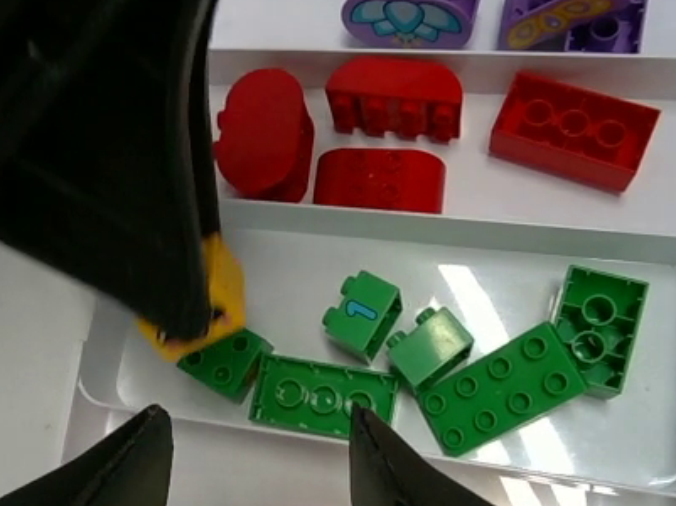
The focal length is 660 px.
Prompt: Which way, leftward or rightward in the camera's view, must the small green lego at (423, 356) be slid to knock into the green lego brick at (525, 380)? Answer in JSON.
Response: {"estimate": "rightward"}

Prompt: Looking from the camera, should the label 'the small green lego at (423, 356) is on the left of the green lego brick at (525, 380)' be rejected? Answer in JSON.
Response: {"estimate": "no"}

